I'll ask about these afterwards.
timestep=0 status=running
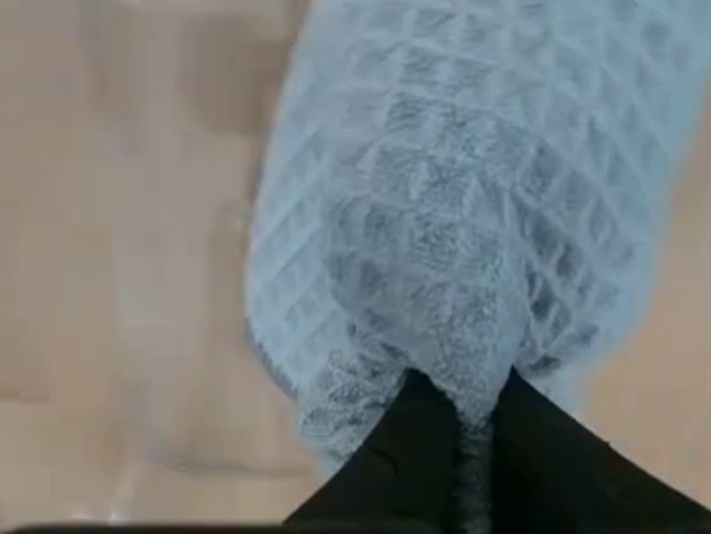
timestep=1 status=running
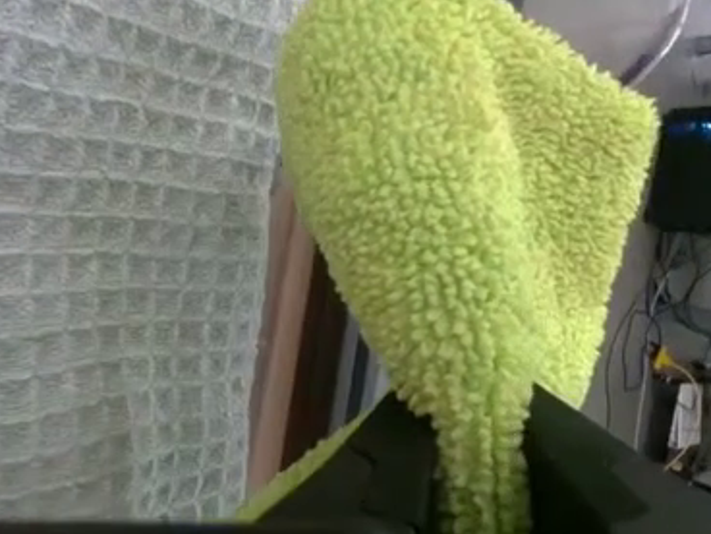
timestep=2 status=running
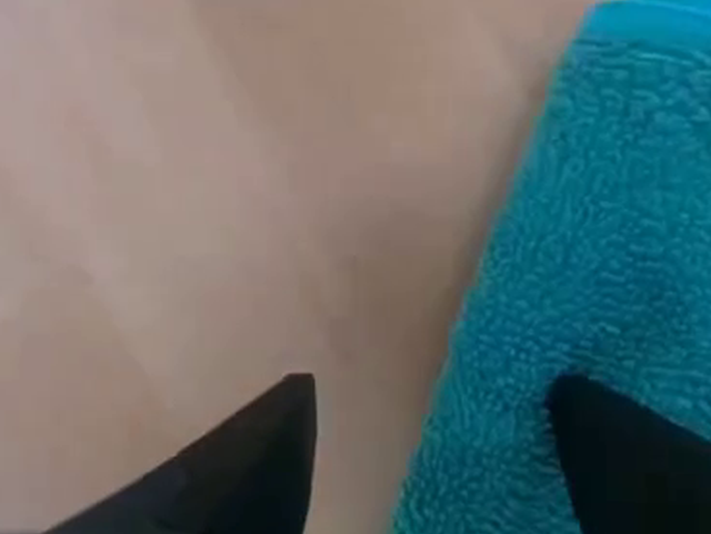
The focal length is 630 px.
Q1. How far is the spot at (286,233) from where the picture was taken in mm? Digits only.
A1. 126

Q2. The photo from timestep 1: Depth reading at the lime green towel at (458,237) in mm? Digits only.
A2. 85

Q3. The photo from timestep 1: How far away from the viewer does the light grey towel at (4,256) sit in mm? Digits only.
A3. 139

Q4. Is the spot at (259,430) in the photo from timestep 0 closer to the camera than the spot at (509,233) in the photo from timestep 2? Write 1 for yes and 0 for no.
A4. 0

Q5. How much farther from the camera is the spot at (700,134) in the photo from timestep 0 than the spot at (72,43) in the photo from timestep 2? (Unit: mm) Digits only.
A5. 66

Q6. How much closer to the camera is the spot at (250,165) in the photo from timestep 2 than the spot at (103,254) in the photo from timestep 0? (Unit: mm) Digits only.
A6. 80

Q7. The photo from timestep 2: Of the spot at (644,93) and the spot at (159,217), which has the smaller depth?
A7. spot at (644,93)

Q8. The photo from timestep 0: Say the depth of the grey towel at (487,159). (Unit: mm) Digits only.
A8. 102

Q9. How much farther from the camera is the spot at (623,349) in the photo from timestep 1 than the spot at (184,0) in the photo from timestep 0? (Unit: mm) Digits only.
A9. 2388

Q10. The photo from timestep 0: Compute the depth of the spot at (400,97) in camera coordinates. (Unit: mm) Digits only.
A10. 107

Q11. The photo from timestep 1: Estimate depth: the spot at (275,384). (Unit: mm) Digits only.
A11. 196

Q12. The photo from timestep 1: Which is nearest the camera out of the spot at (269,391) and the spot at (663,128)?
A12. spot at (269,391)

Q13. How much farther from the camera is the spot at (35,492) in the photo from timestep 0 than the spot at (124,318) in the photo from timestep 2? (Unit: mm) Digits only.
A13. 122

